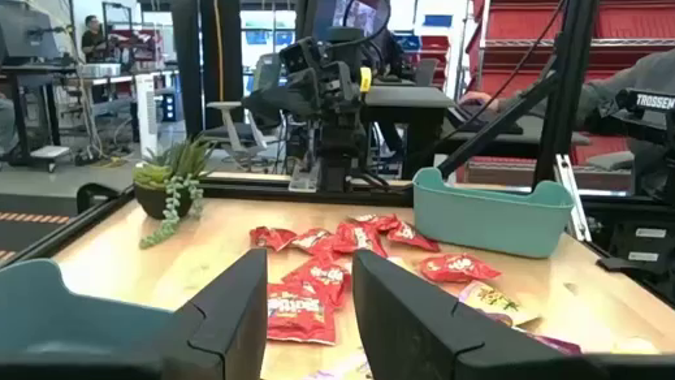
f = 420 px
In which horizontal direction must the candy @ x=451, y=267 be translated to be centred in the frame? left
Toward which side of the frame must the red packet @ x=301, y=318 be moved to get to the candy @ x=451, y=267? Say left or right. right
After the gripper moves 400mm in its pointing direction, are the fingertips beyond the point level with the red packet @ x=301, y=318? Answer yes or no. yes
